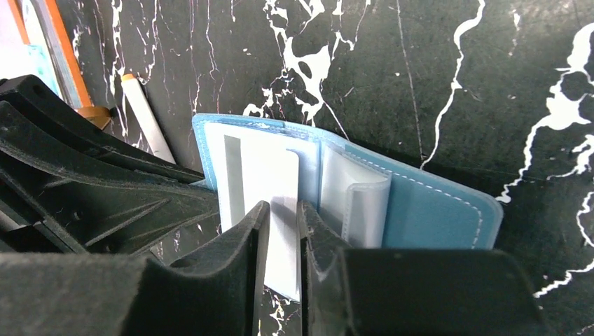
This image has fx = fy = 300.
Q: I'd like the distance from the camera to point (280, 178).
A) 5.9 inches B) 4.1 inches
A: A) 5.9 inches
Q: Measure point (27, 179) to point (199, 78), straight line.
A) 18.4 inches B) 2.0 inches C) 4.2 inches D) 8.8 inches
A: C) 4.2 inches
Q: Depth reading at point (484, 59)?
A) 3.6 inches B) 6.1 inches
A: A) 3.6 inches
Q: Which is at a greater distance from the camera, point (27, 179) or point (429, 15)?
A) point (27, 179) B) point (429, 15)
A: A) point (27, 179)
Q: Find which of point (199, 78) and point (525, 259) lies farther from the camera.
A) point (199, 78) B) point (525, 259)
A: A) point (199, 78)
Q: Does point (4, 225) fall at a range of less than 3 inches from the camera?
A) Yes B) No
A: B) No
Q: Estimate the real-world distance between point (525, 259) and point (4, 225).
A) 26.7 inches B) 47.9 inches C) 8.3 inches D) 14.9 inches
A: C) 8.3 inches
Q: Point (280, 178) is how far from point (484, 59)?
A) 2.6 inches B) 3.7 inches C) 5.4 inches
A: B) 3.7 inches
